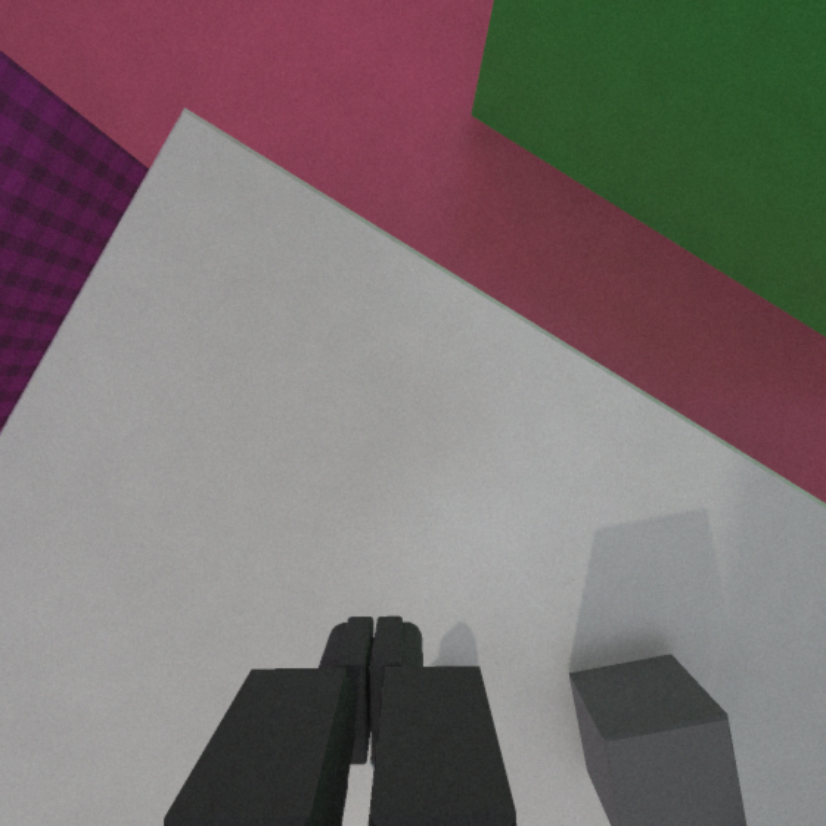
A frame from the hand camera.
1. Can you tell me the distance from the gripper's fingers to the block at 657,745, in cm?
About 11.2 centimetres
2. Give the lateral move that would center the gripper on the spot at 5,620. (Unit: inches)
Left: 6.3 inches
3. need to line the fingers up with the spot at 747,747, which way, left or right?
Right
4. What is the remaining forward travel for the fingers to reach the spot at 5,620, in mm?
About 86 millimetres
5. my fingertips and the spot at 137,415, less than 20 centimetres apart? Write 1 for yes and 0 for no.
1
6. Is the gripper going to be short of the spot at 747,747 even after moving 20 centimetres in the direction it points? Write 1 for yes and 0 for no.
0
